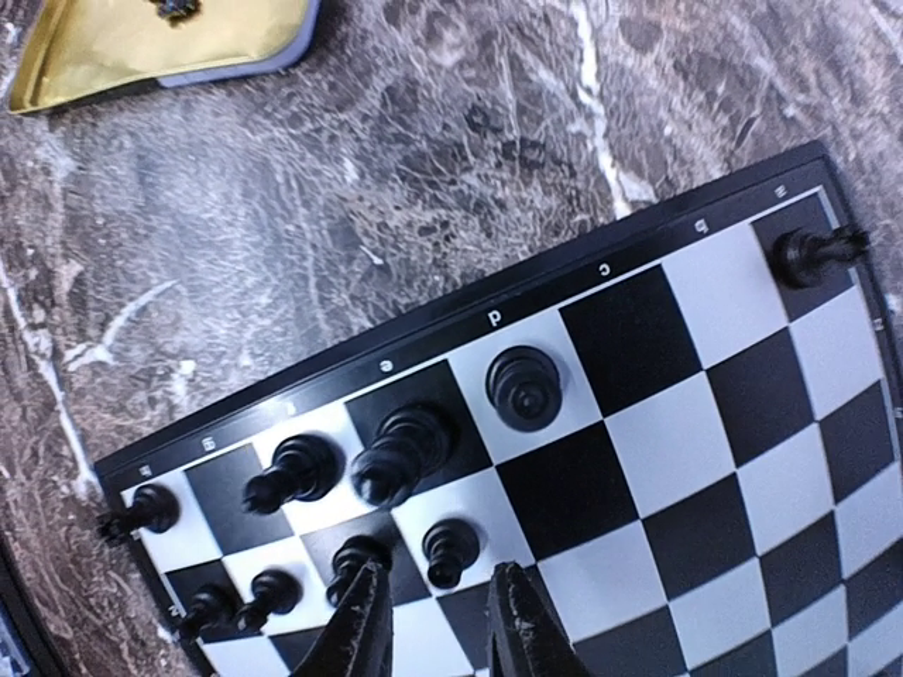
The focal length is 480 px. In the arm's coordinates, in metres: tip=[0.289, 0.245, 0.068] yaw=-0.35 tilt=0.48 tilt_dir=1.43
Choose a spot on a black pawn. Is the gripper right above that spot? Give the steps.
Black pawn: at (453, 542)
Where the gripper would land: (448, 549)
Gap right in the image ≈ 0.000 m
Gap up in the image ≈ -0.001 m
Image right, in the arm's axes = (cos(yaw), sin(yaw)) = (cos(-0.35), sin(-0.35)) = (0.939, -0.343)
Image up, in the arm's axes = (-sin(yaw), cos(yaw)) = (0.343, 0.939)
Move = gap right × image right + gap up × image up = 0.000 × (0.939, -0.343) + (-0.001) × (0.343, 0.939) = (0.000, -0.001) m
Goal = tip + move = (0.289, 0.245) + (0.000, -0.001) = (0.289, 0.244) m
Distance to move = √(0.000² + (-0.001)²) = 0.001 m
Lined up (within 0.02 m)? 0.001 < 0.02, so yes
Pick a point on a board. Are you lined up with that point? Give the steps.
Board: at (700, 514)
Where the gripper would land: (448, 549)
Gap right in the image ≈ 0.071 m
Gap up in the image ≈ 0.003 m
Image right, in the arm's axes = (cos(yaw), sin(yaw)) = (cos(-0.35), sin(-0.35)) = (0.939, -0.343)
Image up, in the arm's axes = (-sin(yaw), cos(yaw)) = (0.343, 0.939)
Move = gap right × image right + gap up × image up = 0.071 × (0.939, -0.343) + 0.003 × (0.343, 0.939) = (0.068, -0.022) m
Goal = tip + move = (0.289, 0.245) + (0.068, -0.022) = (0.357, 0.223) m
Distance to move = √(0.068² + (-0.022)²) = 0.071 m
Lined up (within 0.02 m)? 0.071 ≥ 0.02, so no
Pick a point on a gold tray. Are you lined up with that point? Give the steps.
Gold tray: at (89, 48)
Where the gripper would land: (448, 549)
Gap right in the image ≈ -0.175 m
Gap up in the image ≈ 0.195 m
Image right, in the arm's axes = (cos(yaw), sin(yaw)) = (cos(-0.35), sin(-0.35)) = (0.939, -0.343)
Image up, in the arm's axes = (-sin(yaw), cos(yaw)) = (0.343, 0.939)
Move = gap right × image right + gap up × image up = -0.175 × (0.939, -0.343) + 0.195 × (0.343, 0.939) = (-0.097, 0.243) m
Goal = tip + move = (0.289, 0.245) + (-0.097, 0.243) = (0.192, 0.488) m
Distance to move = √((-0.097)² + 0.243²) = 0.262 m
Lined up (within 0.02 m)? 0.262 ≥ 0.02, so no
